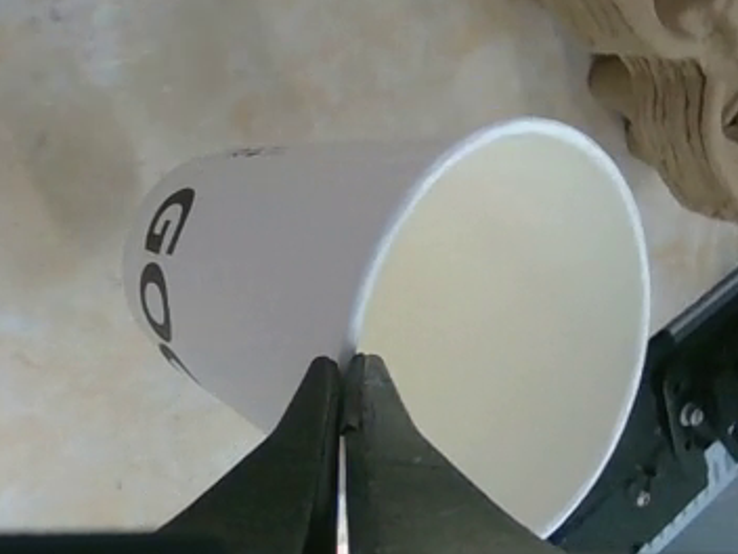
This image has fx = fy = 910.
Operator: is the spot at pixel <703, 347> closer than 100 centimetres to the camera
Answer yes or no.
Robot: Yes.
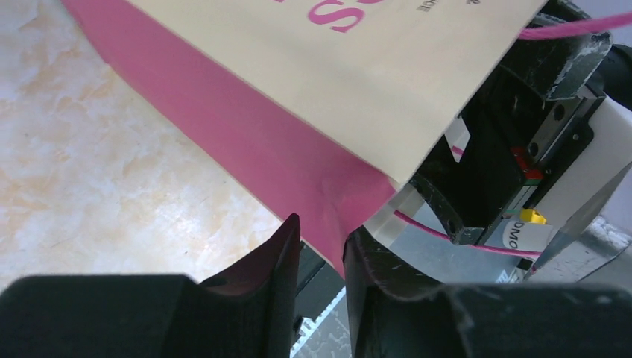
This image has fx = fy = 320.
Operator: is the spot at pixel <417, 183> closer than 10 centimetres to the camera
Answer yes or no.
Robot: No.
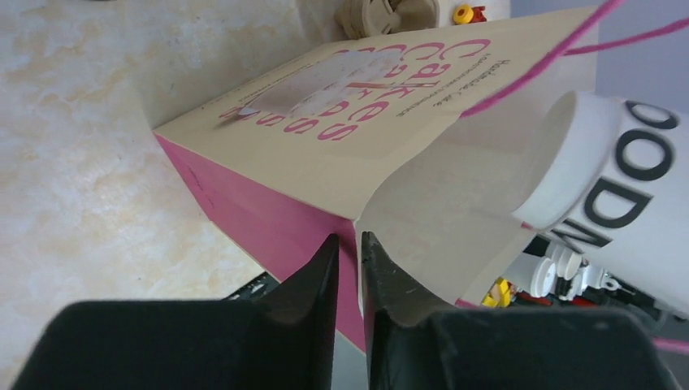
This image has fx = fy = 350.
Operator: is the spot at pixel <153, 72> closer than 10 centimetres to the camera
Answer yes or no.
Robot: No.
